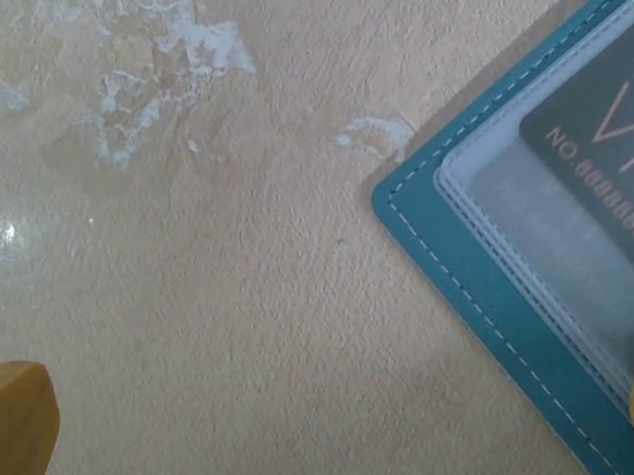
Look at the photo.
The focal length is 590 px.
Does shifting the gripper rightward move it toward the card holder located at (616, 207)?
Yes.
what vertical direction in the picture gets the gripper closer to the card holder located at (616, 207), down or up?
up
